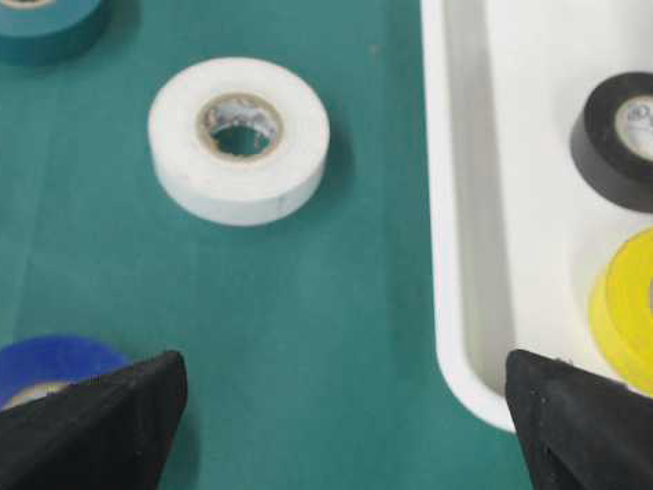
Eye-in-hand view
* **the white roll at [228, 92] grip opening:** 7.3 cm
